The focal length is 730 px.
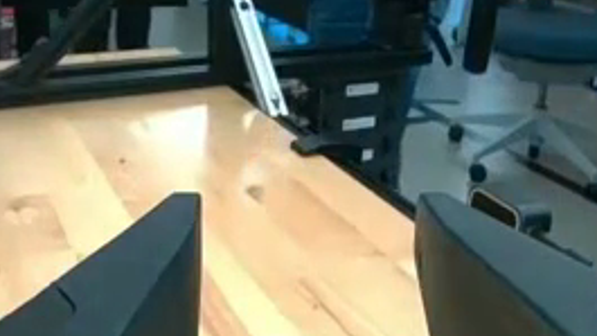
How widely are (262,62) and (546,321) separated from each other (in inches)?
26.92

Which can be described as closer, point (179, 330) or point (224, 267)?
point (179, 330)

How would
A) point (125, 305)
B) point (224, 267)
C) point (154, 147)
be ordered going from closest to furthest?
1. point (125, 305)
2. point (224, 267)
3. point (154, 147)

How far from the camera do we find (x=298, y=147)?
64.0 centimetres

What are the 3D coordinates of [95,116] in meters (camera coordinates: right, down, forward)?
(-0.196, -0.050, 0.692)

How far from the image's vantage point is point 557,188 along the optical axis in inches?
98.37

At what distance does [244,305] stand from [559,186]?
7.475ft

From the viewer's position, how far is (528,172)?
8.564 feet

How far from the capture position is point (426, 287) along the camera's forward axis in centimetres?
10.6

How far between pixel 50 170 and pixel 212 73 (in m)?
0.267

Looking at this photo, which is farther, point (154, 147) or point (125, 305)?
point (154, 147)

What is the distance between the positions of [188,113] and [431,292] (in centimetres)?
62.3

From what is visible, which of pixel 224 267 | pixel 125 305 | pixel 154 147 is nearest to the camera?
pixel 125 305

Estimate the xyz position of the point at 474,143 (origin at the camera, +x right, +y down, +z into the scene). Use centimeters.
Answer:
(67.0, -10.1, 285.6)

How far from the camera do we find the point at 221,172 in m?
0.592

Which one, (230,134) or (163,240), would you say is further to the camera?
(230,134)

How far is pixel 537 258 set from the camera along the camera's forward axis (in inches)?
3.27

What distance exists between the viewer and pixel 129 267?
0.078 m

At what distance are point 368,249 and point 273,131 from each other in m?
0.212

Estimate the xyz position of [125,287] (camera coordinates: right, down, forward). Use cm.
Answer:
(-1.7, 1.2, 7.3)

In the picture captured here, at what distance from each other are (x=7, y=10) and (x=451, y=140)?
205.0cm

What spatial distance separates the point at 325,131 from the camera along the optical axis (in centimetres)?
87.9

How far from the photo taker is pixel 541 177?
257.3 cm
